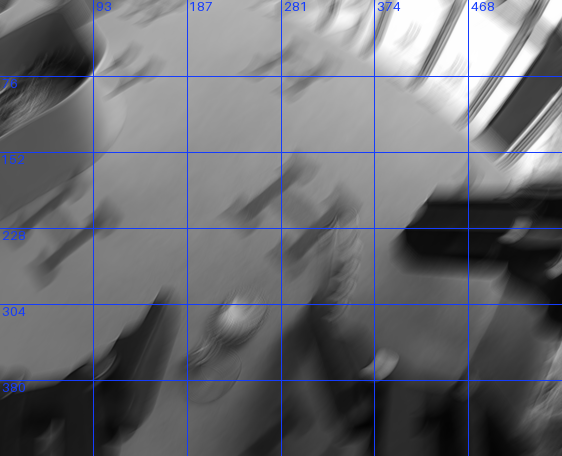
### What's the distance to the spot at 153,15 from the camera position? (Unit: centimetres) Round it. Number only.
21

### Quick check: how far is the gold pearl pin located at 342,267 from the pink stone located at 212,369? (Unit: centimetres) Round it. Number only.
7

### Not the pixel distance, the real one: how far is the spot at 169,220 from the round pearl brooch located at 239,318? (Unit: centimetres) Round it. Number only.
5

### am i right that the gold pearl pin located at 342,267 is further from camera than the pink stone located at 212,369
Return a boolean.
true

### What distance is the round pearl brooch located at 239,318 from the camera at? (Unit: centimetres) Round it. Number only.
13

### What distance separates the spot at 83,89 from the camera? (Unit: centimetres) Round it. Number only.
11

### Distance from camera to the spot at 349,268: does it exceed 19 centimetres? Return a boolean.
false

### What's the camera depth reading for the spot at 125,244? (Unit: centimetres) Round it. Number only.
13

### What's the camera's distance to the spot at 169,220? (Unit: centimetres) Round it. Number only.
14

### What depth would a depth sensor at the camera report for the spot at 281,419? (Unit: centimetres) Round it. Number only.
11

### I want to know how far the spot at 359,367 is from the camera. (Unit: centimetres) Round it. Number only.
8

